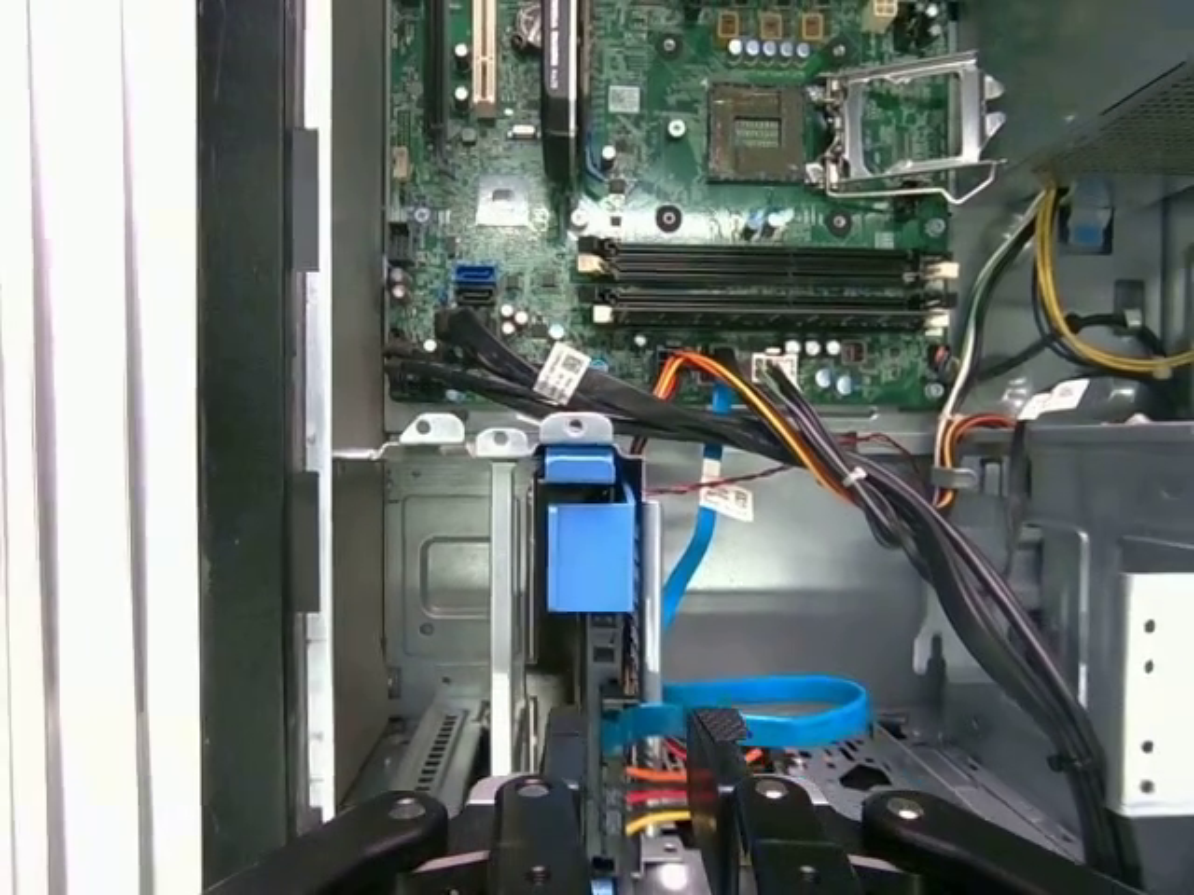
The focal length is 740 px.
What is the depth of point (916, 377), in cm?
32.8
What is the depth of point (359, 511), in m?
0.28
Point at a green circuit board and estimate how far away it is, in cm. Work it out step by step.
Position in the image: (661, 56)
Opposite edges: (388, 196), (946, 206)
Apparent size = sqrt((946 - 388)^2 + (206 - 196)^2) = 558 px
Physical size: about 24.4 cm
Distance = focal length * physical size / apparent size = 740 * 24.4 / 558 = 32.4 cm
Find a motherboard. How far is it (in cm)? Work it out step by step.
Position in the image: (610, 166)
Opposite edges: (388, 196), (948, 205)
Apparent size = sqrt((948 - 388)^2 + (205 - 196)^2) = 560 px
Physical size: about 24.5 cm
Distance = focal length * physical size / apparent size = 740 * 24.5 / 560 = 32.4 cm
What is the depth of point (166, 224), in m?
0.33
